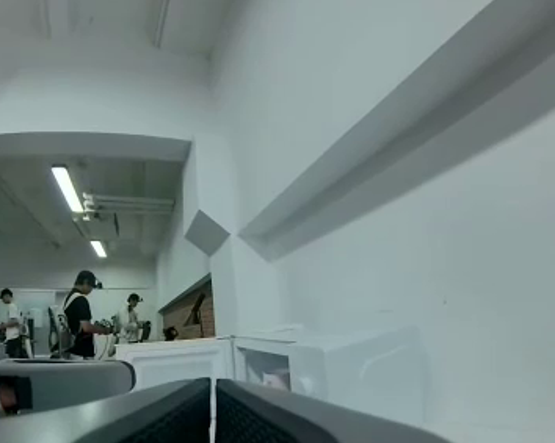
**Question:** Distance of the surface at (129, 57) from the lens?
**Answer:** 4.8 feet

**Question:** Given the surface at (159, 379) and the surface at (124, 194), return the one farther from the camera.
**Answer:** The surface at (124, 194)

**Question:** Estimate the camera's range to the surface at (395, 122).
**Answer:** 2.0 feet

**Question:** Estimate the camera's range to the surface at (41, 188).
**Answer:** 8.3 feet

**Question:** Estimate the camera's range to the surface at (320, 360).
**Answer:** 1.1 feet

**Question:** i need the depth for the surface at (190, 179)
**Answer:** 4.5 feet

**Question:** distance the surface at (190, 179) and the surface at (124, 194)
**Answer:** 9.0 feet

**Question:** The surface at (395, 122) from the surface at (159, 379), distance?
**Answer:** 3.1 feet

